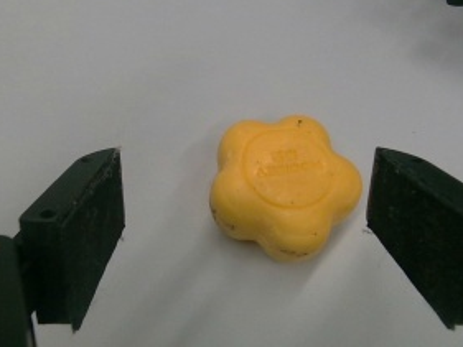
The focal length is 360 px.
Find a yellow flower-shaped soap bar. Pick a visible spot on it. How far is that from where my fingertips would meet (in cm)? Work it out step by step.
Where the fingertips would meet: pixel (238, 173), depth ≈ 11.4 cm
Yellow flower-shaped soap bar: pixel (285, 186), depth ≈ 14.1 cm
Forward = object depth - fingertip depth = 14.1 - 11.4 = 2.7 cm
Right of the fingertips ≈ 2.1 cm
Down from the fingertips ≈ 0.7 cm
Distance = sqrt(forward^2 + right^2 + down^2) = sqrt(2.7^2 + 2.1^2 + 0.7^2) = 3.5 cm
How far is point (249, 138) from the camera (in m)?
0.153
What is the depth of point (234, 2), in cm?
25.8
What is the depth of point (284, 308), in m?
0.149
